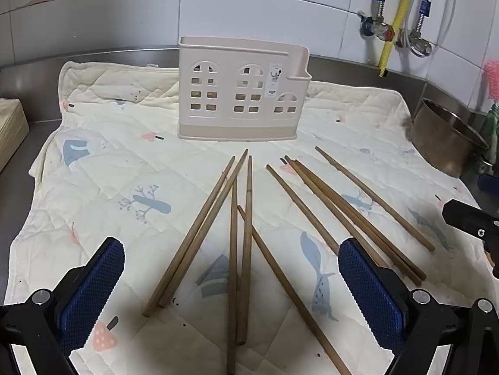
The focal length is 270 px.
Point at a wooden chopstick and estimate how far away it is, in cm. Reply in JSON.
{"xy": [335, 163], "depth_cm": 37.6}
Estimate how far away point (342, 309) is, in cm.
20.0
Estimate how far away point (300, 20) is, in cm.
44.0
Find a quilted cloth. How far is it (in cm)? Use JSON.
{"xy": [114, 171], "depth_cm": 31.5}
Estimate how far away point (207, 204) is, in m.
0.292
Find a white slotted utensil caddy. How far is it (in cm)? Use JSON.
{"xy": [239, 89], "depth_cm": 35.4}
